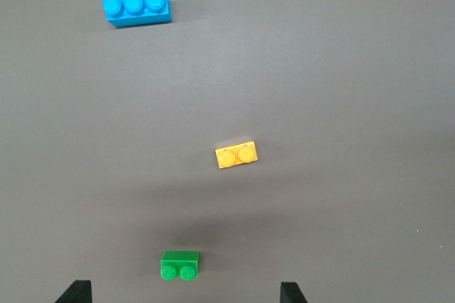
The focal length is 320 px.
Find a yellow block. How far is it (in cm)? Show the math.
Location: (239, 154)
Edges: (218, 159), (256, 150)
Apparent span = sqrt((256 - 218)^2 + (159 - 150)^2) = 39 px
Real span: about 6.0 cm
Distance = focal length * real span / apparent span = 320 * 6.0 / 39 = 49.2 cm
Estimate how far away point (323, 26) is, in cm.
50.3
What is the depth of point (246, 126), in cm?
53.3
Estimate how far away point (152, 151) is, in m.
0.544
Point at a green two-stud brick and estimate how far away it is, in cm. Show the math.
Location: (178, 263)
Edges: (160, 265), (198, 265)
Apparent span = 198 - 160 = 38 px
Real span: about 6.2 cm
Distance = focal length * real span / apparent span = 320 * 6.2 / 38 = 52.2 cm
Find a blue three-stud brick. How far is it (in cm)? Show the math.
Location: (134, 9)
Edges: (105, 12), (170, 5)
Apparent span = sqrt((170 - 105)^2 + (12 - 5)^2) = 65 px
Real span: about 9.4 cm
Distance = focal length * real span / apparent span = 320 * 9.4 / 65 = 46.3 cm
